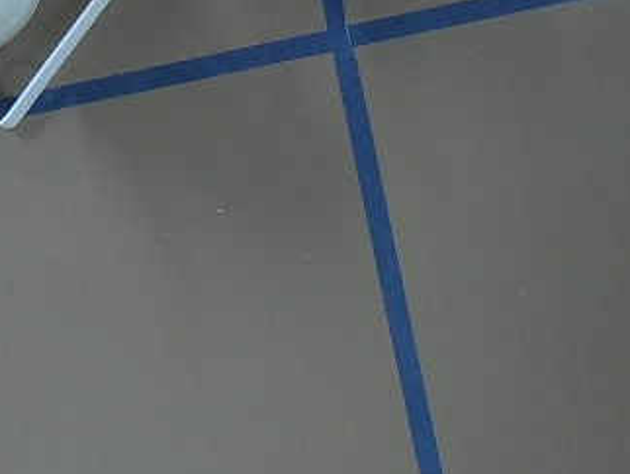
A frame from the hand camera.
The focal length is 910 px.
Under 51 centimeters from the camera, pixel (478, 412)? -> Yes.
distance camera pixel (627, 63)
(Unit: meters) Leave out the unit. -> 0.405
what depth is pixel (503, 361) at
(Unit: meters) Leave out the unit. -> 0.407
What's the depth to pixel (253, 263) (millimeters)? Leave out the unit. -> 407
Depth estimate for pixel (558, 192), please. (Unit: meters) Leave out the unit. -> 0.406
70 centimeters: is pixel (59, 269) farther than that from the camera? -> No.
